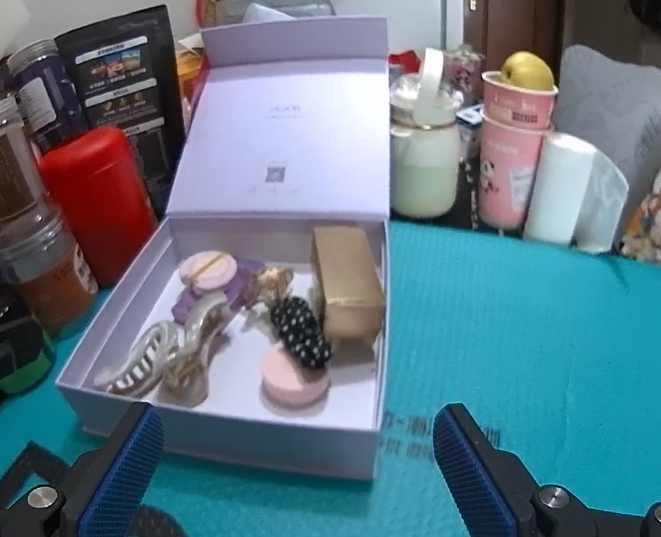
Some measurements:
How much distance separates the camera from the surface at (625, 497)?
Answer:
Measured from the camera, the surface at (625, 497) is 22.0 centimeters away.
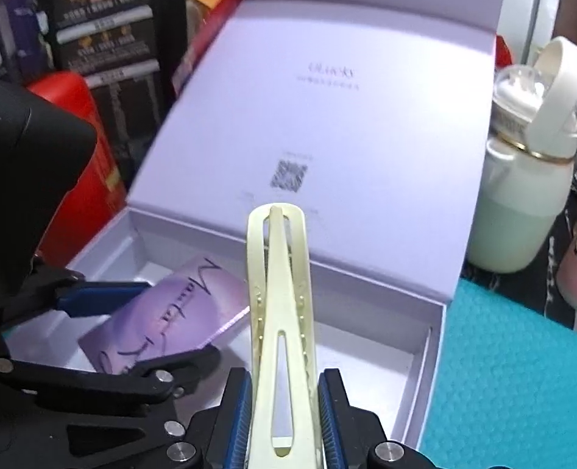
How much distance separates the camera from the surface at (94, 14)?
Answer:
Measured from the camera, the surface at (94, 14) is 24.6 centimeters away.
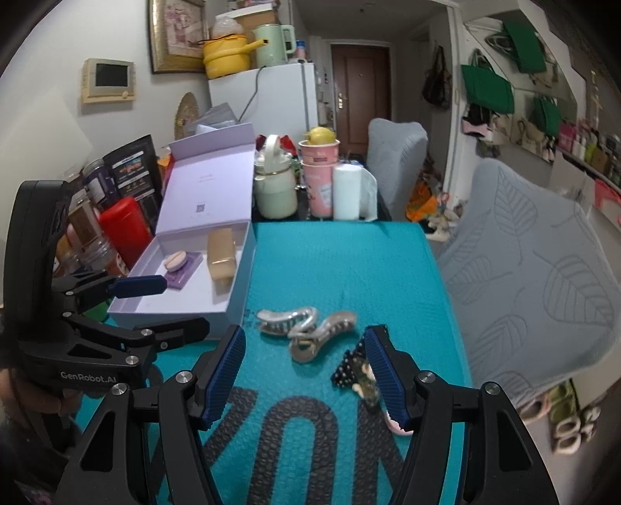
How much distance separates the camera from the surface at (290, 109)?
Answer:
Measured from the camera, the surface at (290, 109) is 93.4 centimeters away.
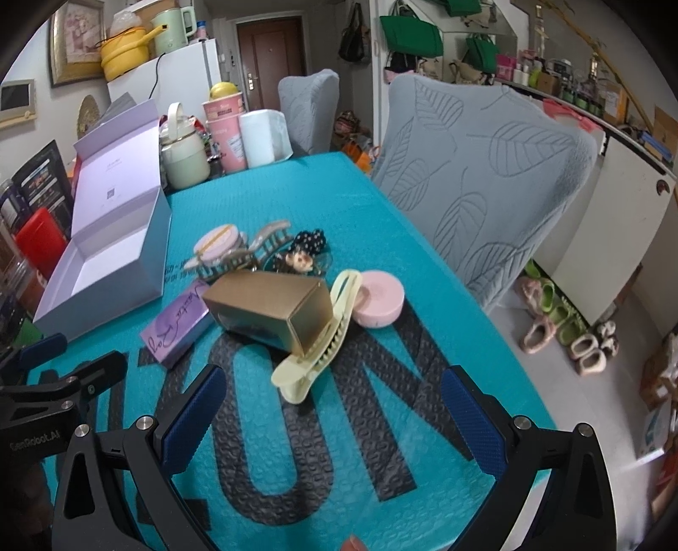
How much distance separates the camera from the surface at (147, 352)?
Answer:
Measured from the camera, the surface at (147, 352) is 20.6 centimeters away.
